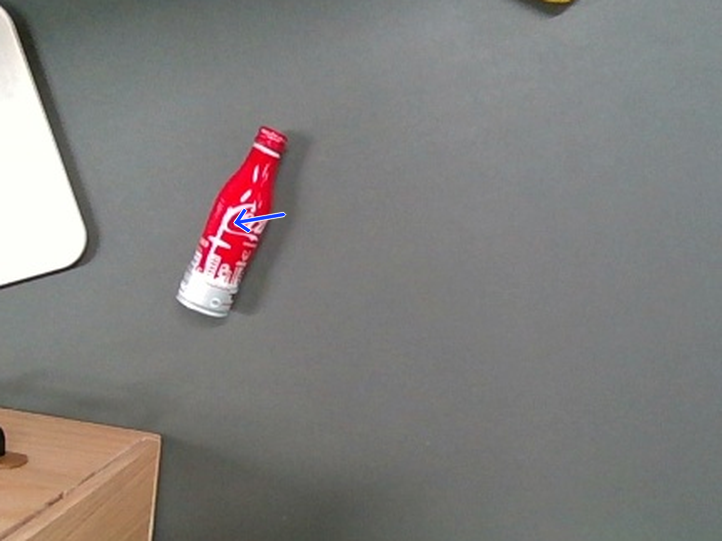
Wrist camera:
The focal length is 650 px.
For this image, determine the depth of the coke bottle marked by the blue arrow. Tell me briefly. Estimated at 0.620 m.
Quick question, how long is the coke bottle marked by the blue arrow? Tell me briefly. It's 0.196 m long.
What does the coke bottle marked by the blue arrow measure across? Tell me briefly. The coke bottle marked by the blue arrow: about 0.052 m.
